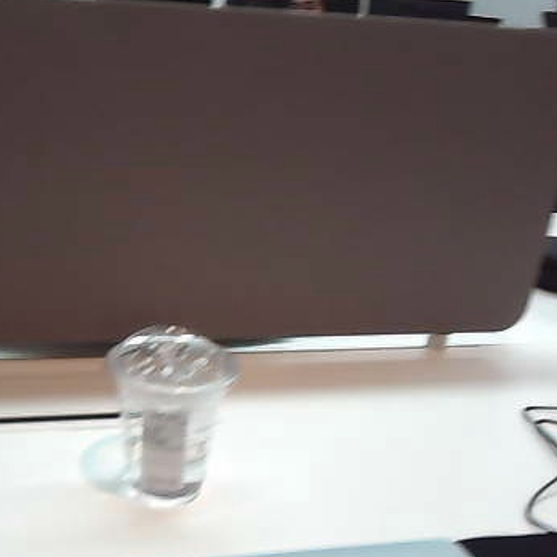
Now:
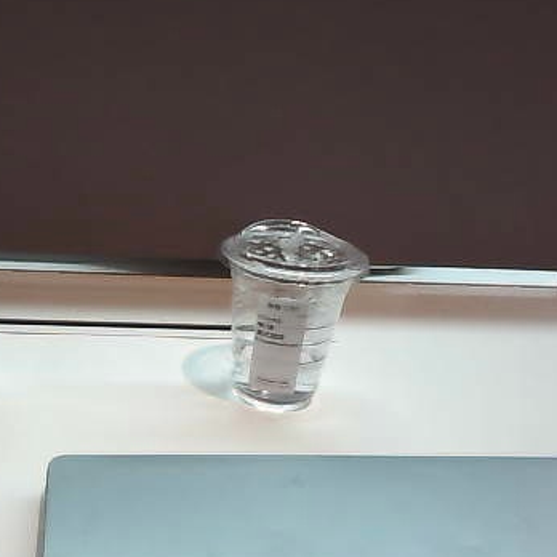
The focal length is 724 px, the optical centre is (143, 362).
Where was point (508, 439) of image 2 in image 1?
[373, 518]
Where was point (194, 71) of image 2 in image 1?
[77, 174]
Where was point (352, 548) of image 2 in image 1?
out of view
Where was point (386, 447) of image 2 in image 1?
[266, 536]
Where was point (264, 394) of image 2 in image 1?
[155, 491]
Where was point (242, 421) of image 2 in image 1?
[135, 521]
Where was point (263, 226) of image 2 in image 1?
[143, 336]
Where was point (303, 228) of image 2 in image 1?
[180, 336]
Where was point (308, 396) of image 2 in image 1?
[196, 486]
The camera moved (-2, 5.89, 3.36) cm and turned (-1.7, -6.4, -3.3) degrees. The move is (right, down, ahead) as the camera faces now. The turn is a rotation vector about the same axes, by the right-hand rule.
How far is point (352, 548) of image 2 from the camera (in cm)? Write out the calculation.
Match in image 1: out of view, so can't triangulate
Estimated depth: about 34.5 cm
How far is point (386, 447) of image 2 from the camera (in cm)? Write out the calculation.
Match in image 1: (266, 536)
Lens distortion: small
Corrected for the turn = (266, 536) rotated by (1.7, 6.4, 3.3) degrees = (340, 527)
Shift in y = 527 - 447 = 80 px
Pixels from centre = 527 - 362 = 165 px
Depth = (focal length * move down - pixels from centre * move ahead) / shift = (724 * 5.89 - 165 * 3.36) / 80 = (4264.36 - 554.4) / 80 = 3709.96 / 80 = 46.4 cm
